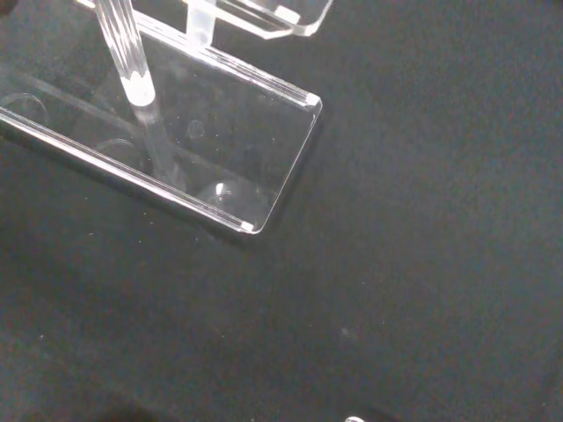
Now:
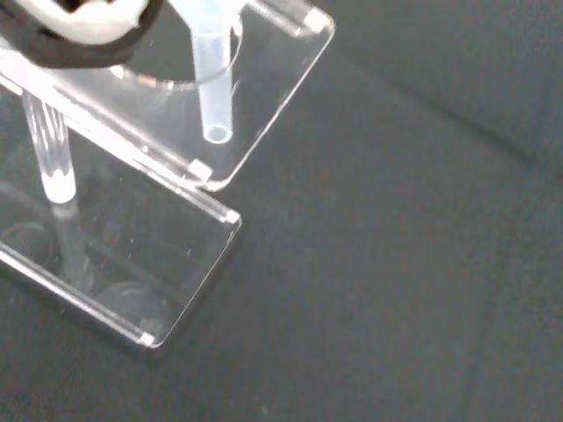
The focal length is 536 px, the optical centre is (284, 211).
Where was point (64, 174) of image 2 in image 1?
[141, 75]
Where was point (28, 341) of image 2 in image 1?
[139, 240]
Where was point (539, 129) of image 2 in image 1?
out of view
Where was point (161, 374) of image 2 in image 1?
[264, 259]
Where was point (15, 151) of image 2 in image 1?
[92, 62]
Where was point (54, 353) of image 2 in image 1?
[163, 249]
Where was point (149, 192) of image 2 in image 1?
[226, 85]
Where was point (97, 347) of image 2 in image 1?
[201, 240]
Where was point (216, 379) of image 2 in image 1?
[317, 259]
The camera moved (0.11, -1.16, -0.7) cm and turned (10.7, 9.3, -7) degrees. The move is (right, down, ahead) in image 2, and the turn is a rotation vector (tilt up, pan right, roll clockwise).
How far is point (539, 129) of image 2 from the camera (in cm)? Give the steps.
Same point in image 1: out of view, so can't triangulate
Depth by eye: about 49.7 cm
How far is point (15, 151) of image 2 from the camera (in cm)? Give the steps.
Same point in image 1: (92, 62)
Lens distortion: small
Corrected for the turn = (92, 62) rotated by (-10.7, -9.3, 7) degrees = (12, 131)
Disparity in y = 131 - 151 = -20 px
Pixels from centre = 131 - 211 = -80 px
Depth = (focal length * move down - pixels from centre * move ahead) / disparity = (536 * (-1.16) - (-80) * (-0.7)) / (-20) = (-621.76 - 56) / (-20) = -677.76 / (-20) = 33.9 cm
